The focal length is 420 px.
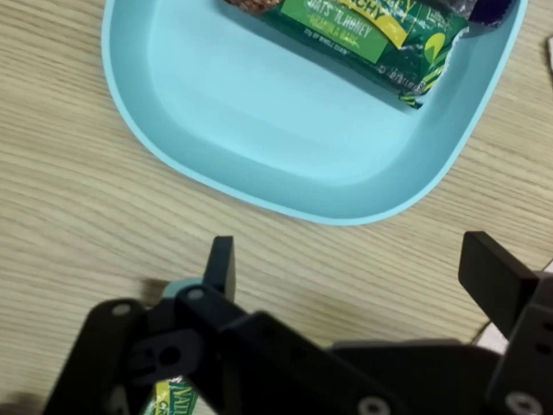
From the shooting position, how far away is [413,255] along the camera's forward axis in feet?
0.87

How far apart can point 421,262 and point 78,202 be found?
0.21 metres

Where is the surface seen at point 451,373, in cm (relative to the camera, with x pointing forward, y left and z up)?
(8.6, -3.5, -3.3)

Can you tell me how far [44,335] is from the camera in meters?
0.25

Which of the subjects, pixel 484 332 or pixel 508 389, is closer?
pixel 508 389

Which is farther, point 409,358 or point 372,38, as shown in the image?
point 372,38

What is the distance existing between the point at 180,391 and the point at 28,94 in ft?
0.59

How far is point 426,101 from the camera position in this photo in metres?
0.24

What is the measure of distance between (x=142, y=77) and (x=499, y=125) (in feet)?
0.67

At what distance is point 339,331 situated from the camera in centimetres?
27.3

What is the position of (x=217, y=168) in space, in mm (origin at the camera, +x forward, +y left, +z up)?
(219, 31, 20)

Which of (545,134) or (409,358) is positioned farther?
(545,134)

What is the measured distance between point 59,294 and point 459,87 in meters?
0.26

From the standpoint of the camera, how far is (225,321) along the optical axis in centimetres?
9.9

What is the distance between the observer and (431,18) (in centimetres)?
20.1

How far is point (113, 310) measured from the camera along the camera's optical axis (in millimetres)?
106

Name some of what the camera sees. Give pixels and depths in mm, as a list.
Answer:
- green bar [343, 31]: 198 mm
- plate [288, 121]: 234 mm

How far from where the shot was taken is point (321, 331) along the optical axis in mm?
271
